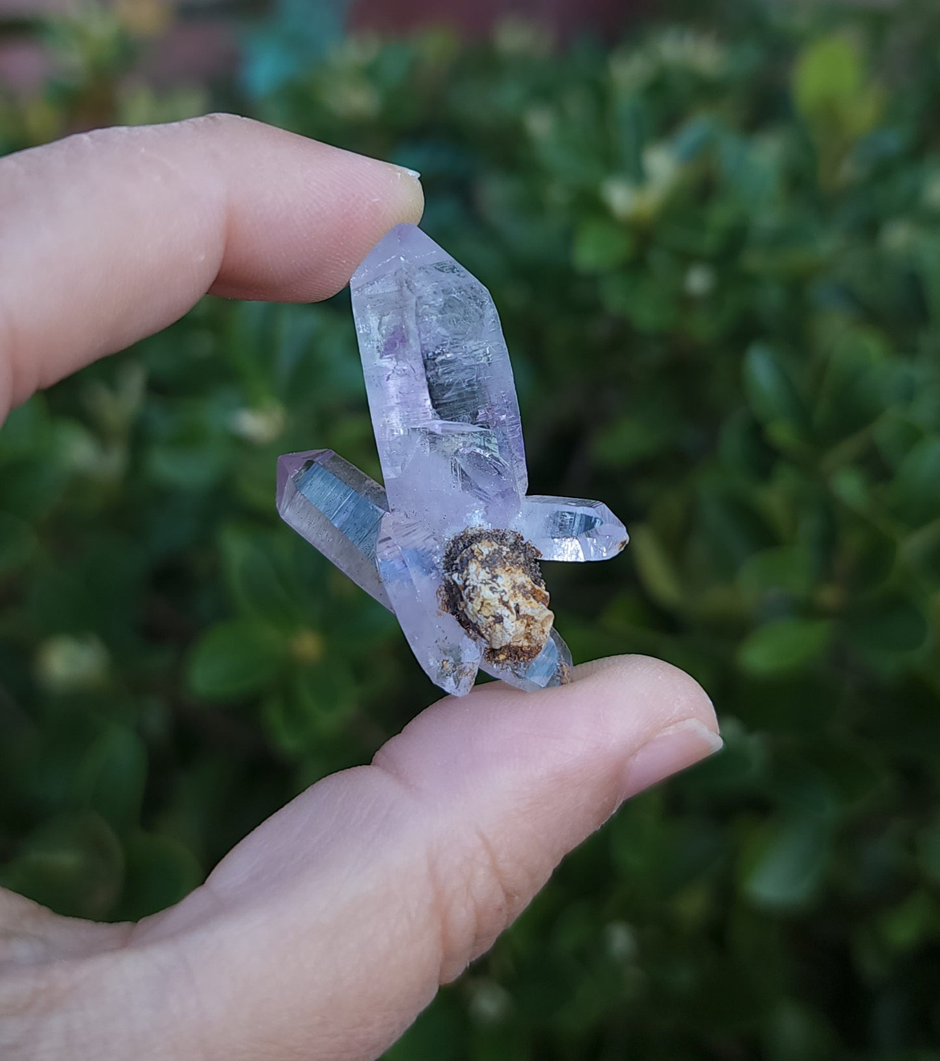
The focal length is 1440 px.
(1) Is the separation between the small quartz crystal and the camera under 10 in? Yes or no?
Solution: Yes
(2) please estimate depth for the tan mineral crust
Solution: 5.0 in
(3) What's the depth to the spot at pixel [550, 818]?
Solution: 5.1 in
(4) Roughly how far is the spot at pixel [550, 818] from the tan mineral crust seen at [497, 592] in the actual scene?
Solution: 0.9 in
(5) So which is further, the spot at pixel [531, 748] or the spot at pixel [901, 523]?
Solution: The spot at pixel [901, 523]
